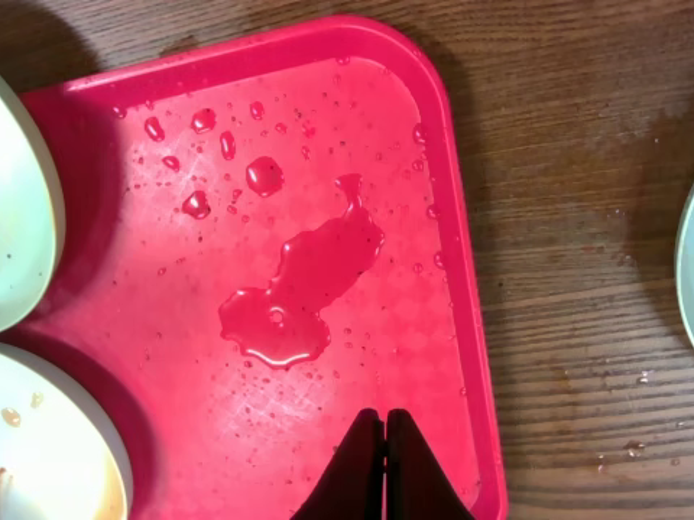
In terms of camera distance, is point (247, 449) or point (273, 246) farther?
point (247, 449)

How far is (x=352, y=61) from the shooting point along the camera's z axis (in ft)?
0.705

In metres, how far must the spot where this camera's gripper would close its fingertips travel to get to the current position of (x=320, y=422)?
0.192

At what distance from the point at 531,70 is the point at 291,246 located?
142mm

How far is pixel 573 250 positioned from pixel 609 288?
0.027 metres

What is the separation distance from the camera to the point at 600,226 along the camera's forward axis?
0.216m

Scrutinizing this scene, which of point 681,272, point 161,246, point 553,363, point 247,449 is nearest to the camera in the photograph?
point 681,272

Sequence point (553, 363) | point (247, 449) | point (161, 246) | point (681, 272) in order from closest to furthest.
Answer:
point (681, 272), point (553, 363), point (161, 246), point (247, 449)

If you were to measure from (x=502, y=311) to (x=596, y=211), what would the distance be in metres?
0.067

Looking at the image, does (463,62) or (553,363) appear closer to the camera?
(463,62)

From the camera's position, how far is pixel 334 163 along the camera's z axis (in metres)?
0.230

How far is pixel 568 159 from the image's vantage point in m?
0.210

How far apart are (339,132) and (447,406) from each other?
0.519ft

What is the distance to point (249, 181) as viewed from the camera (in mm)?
241

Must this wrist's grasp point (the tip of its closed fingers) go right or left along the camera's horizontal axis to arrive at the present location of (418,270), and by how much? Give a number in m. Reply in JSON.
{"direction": "right", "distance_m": 0.030}

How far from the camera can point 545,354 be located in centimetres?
23.9

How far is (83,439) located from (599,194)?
33.3cm

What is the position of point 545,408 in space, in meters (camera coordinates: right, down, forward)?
(0.109, 0.081, 0.248)

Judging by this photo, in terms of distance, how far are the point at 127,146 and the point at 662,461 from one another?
0.332 meters

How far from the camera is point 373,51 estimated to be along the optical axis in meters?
0.207

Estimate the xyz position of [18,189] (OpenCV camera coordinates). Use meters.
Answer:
(-0.171, -0.037, 0.256)

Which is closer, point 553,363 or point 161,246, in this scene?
point 553,363

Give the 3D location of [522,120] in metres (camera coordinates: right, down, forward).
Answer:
(0.081, -0.064, 0.209)

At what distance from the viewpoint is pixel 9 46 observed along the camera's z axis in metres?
0.245

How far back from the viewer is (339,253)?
243 millimetres

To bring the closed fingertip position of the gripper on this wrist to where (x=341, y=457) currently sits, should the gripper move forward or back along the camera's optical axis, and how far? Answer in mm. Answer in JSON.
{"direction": "back", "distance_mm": 23}

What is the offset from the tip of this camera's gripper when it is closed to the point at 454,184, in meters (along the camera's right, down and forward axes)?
(0.041, -0.069, 0.113)
